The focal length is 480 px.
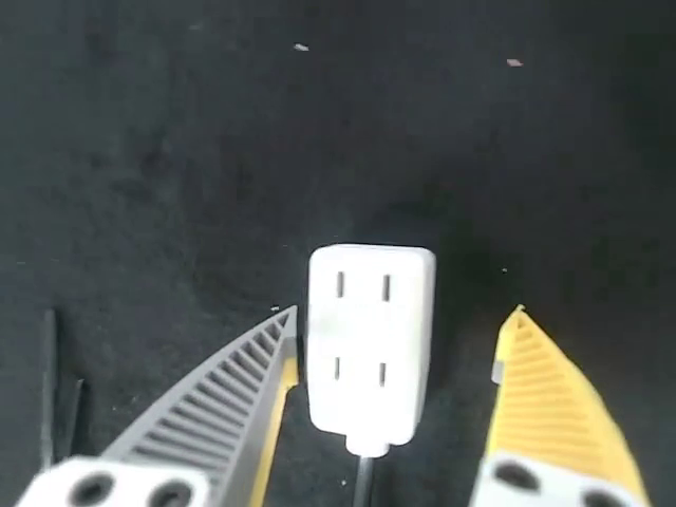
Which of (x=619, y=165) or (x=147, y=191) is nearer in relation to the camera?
(x=619, y=165)

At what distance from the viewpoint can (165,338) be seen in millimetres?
166

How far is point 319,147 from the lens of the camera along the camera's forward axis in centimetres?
14.9

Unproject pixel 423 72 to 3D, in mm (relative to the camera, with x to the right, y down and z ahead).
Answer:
(25, -53, 139)

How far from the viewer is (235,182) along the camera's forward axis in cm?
15.8

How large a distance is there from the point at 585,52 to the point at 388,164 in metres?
0.059

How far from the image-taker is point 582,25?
0.414 feet

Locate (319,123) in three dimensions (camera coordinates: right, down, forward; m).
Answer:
(-0.006, -0.041, 0.149)

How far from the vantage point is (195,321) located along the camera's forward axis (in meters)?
0.162

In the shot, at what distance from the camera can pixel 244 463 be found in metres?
0.085

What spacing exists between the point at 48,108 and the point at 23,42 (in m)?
0.031

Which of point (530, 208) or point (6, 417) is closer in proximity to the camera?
point (530, 208)

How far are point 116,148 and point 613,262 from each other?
16.4 centimetres

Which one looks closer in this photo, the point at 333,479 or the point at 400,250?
the point at 400,250

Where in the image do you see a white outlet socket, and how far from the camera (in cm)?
(369, 338), 11.6 cm

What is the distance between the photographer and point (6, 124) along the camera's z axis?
0.190 meters

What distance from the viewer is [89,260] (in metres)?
0.176

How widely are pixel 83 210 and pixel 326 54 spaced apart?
0.105 metres
